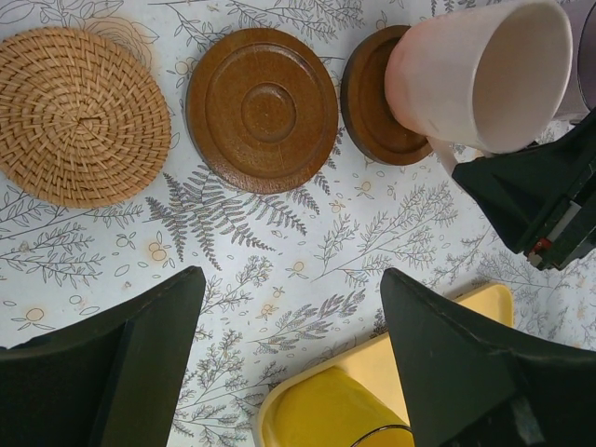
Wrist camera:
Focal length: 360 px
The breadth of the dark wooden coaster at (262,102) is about 4 in.
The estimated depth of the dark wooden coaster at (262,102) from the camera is 10 in.
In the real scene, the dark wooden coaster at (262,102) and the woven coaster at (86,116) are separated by 4 in, point to point.
